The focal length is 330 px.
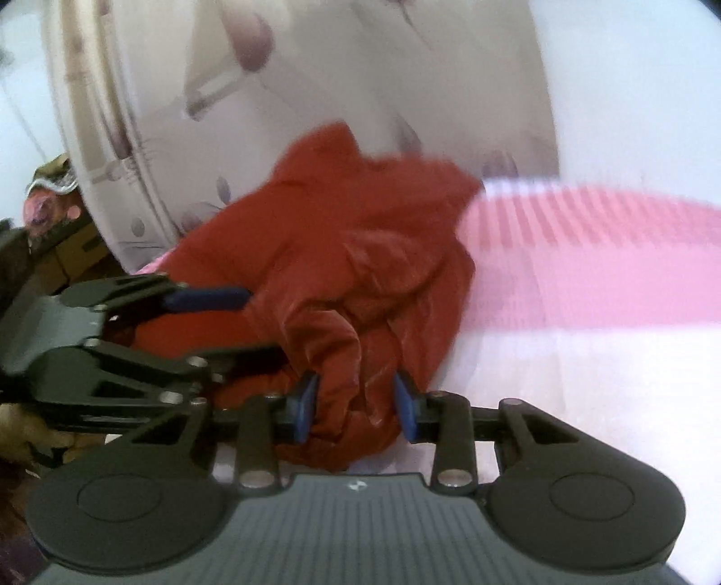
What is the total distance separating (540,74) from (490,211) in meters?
0.23

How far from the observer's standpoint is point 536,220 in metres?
0.35

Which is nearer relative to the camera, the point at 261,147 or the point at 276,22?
the point at 276,22

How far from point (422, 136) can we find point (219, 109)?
0.43m

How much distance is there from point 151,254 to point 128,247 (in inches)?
4.96

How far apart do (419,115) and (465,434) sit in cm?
48.9

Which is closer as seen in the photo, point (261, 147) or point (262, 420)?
point (262, 420)

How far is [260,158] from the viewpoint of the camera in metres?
0.61

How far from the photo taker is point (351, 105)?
0.47 m

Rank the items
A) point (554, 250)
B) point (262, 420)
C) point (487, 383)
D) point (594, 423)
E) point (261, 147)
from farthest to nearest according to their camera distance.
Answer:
point (261, 147)
point (554, 250)
point (487, 383)
point (594, 423)
point (262, 420)

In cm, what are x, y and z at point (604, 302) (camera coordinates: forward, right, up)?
(20.3, 19.4, -0.6)

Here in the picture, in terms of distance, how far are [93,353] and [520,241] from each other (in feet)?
1.20

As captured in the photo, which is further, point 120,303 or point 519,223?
point 519,223

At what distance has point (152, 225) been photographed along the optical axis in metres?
0.84

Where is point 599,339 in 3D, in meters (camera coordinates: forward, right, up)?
(0.178, 0.165, -0.031)

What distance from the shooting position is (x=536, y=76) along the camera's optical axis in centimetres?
33.9

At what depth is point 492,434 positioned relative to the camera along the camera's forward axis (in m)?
0.08

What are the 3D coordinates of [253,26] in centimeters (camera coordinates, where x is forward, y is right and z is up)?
(41.8, -17.6, 47.0)

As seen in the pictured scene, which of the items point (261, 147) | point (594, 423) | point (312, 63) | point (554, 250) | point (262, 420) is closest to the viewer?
point (262, 420)

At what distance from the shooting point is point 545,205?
371 millimetres

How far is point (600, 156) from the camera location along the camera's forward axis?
0.36m

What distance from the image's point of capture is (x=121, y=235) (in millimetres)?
936

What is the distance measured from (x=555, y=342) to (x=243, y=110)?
25.08 inches
